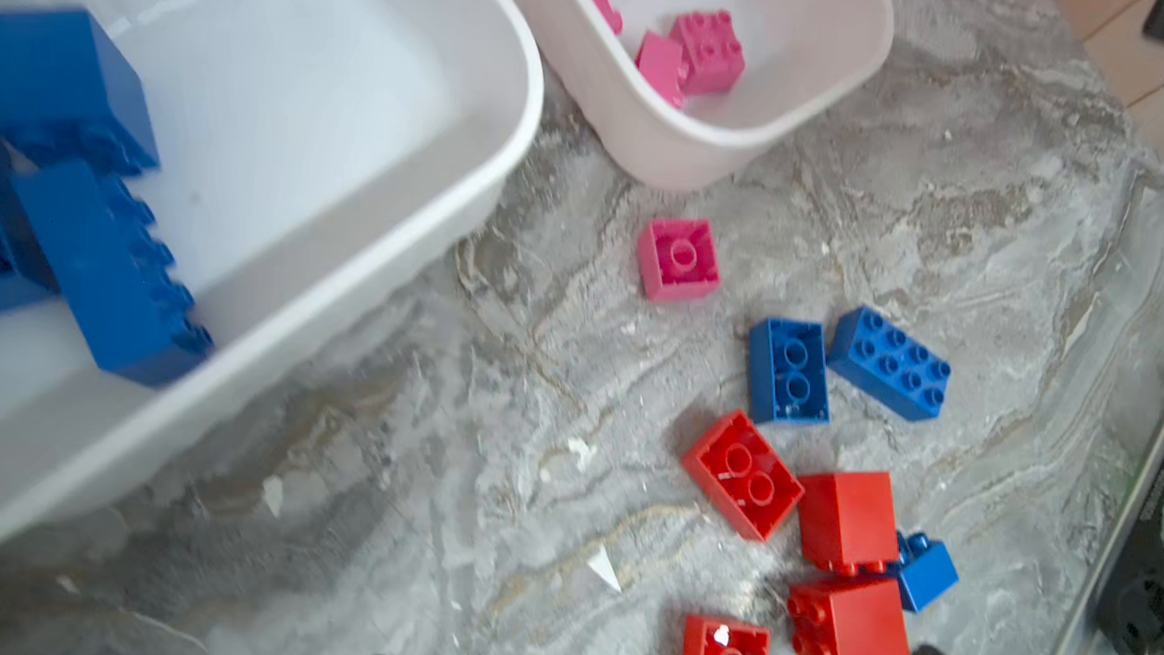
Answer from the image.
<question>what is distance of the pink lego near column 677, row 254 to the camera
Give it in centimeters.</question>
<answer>26.0cm.</answer>
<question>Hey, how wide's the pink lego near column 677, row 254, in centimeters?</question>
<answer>3.8cm.</answer>
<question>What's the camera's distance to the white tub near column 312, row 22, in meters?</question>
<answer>0.233m.</answer>
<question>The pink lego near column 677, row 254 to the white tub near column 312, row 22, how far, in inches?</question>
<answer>7.3in.</answer>
